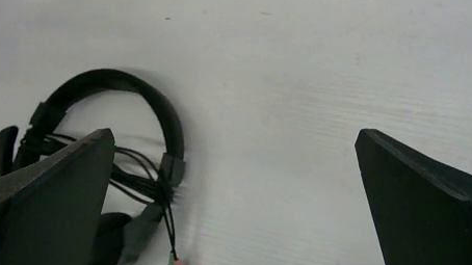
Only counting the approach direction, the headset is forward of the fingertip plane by 3.9 cm.
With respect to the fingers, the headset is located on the left.
